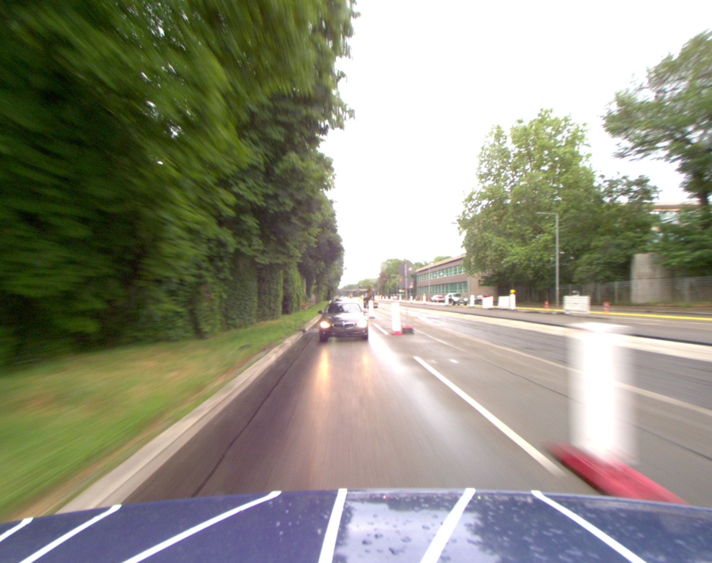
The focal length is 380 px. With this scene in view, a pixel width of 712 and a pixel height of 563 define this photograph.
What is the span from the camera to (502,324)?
20.7m

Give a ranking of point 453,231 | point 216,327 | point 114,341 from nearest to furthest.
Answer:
point 114,341 < point 216,327 < point 453,231

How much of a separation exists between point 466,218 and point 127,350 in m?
50.9

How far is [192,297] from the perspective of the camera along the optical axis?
1260 cm

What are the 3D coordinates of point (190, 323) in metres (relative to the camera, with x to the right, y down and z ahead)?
(-5.78, 1.48, 12.81)

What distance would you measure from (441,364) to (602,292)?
156 feet

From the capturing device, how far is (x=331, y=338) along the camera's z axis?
42.7ft

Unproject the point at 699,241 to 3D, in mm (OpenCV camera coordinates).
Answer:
(25185, -2876, 28859)

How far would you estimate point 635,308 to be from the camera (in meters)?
34.9

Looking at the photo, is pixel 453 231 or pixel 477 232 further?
pixel 477 232

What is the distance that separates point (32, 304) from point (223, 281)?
25.6 feet

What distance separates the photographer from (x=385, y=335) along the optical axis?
54.8ft

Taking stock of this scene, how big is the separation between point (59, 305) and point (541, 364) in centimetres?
1146

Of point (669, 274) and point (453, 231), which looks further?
point (453, 231)

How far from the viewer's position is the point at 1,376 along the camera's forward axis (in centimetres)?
700

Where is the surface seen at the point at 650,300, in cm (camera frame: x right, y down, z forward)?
(2680, 177, 3550)

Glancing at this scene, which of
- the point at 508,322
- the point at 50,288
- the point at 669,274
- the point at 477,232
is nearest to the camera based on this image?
the point at 50,288

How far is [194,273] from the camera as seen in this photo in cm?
1245

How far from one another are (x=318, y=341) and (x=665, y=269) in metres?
32.4

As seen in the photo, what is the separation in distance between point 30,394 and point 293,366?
498 centimetres

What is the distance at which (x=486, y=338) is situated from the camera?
14872mm

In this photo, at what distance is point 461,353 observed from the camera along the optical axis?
1103cm

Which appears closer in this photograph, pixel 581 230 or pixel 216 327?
pixel 216 327
